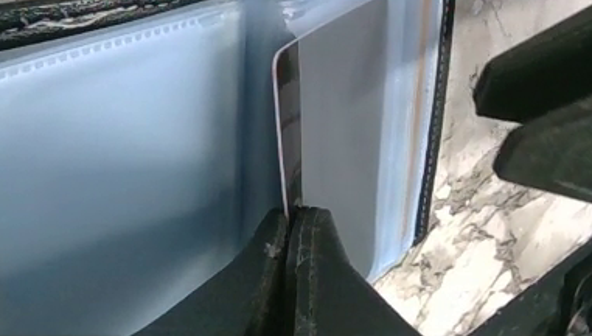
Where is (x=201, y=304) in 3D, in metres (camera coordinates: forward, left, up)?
(0.092, 0.013, -0.018)

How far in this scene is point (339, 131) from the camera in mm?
164

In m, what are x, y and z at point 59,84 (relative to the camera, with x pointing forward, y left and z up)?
(0.108, 0.037, 0.013)

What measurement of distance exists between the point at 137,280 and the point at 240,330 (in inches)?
2.27

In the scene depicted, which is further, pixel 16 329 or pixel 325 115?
pixel 325 115

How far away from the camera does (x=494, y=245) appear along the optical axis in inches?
11.49

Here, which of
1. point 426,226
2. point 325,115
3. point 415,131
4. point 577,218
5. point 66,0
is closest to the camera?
point 66,0

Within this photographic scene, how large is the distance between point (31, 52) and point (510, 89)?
111 mm

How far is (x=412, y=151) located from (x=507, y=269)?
0.139 meters

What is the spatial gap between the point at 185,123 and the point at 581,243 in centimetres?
31.0

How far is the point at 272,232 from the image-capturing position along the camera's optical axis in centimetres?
12.4

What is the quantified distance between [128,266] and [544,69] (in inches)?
4.18

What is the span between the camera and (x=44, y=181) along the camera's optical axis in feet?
0.366

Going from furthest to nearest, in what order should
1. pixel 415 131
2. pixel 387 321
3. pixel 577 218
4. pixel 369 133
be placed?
1. pixel 577 218
2. pixel 415 131
3. pixel 369 133
4. pixel 387 321

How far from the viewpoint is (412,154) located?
200 millimetres

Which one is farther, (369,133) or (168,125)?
(369,133)

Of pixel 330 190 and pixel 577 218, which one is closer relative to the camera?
pixel 330 190

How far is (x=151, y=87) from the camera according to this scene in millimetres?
122

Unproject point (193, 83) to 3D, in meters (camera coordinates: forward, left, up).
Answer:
(0.128, 0.019, 0.016)

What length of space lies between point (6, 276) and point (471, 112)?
0.171 meters

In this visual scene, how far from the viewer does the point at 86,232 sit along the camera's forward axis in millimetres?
121

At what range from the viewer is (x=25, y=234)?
11.2cm

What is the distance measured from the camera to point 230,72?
13.5 cm
